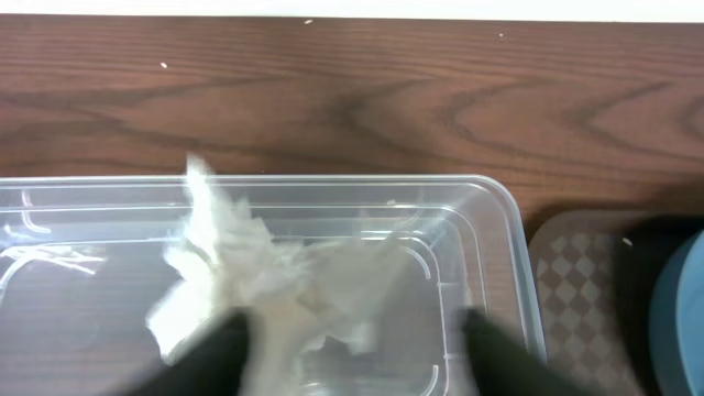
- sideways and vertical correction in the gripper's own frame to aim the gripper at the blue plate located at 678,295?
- 18.2 cm to the right, 6.3 cm down
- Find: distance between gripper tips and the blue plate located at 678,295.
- 21.0 cm
